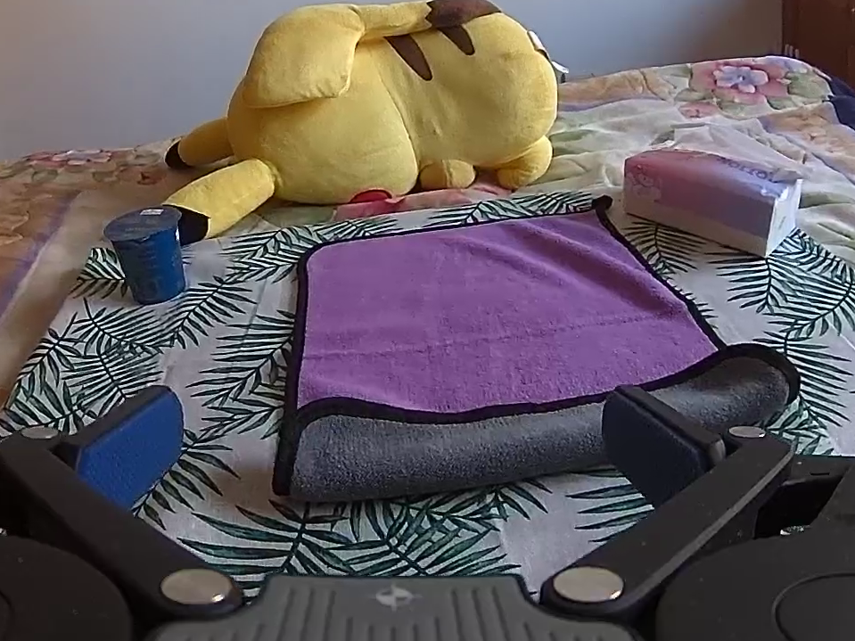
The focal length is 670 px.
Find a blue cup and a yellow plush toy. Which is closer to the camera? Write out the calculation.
Blue cup: pixel (146, 258), depth ~ 51.4 cm
Yellow plush toy: pixel (391, 102), depth ~ 72.2 cm
Depths: 51.4 < 72.2
Answer: blue cup
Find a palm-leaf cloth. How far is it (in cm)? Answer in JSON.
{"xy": [231, 352], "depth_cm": 46.0}
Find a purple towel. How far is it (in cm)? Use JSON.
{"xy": [498, 308], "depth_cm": 47.5}
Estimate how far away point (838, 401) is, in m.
0.336
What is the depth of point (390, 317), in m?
0.475
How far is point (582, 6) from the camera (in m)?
1.687
